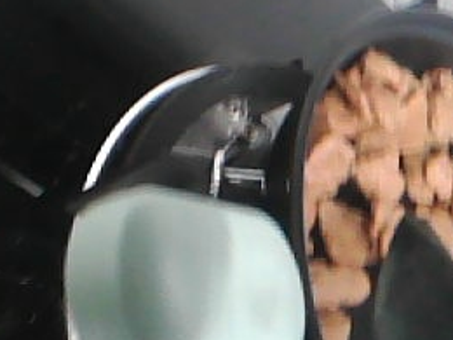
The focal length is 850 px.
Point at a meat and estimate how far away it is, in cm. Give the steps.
Location: (340, 285)
Endpoints: (338, 265), (342, 306)
Apparent span = sqrt((342 - 338)^2 + (306 - 265)^2) = 41 px
Physical span: about 1.1 cm
Depth = focal length * physical span / apparent span = 850 * 1.1 / 41 = 22.8 cm
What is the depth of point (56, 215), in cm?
25.8
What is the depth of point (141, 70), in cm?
29.6
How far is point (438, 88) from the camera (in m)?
0.278
